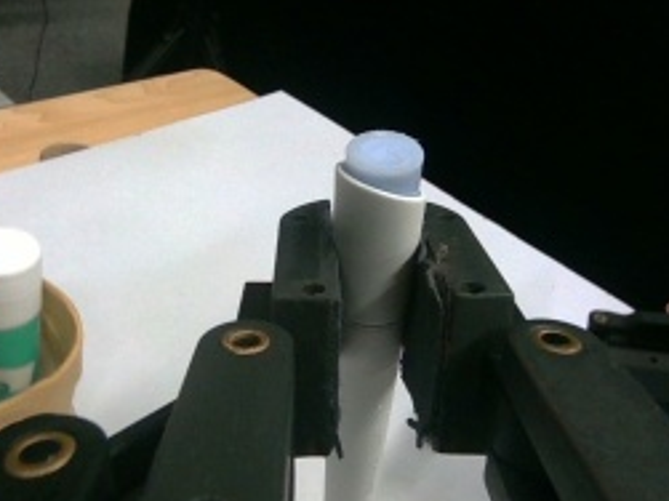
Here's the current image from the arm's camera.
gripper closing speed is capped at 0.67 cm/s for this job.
Input: Figure out the depth difference between point (323,75) and the closer smooth white tube located at (369,313)
Output: I'd say 1211 mm.
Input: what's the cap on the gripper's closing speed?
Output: the closing speed is capped at 0.67 cm/s.
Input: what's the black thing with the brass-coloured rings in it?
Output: a robot gripper
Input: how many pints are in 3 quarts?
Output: 6 pints
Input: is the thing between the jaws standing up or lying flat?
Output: standing upright
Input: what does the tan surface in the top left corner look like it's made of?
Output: it looks like it's made of wood.
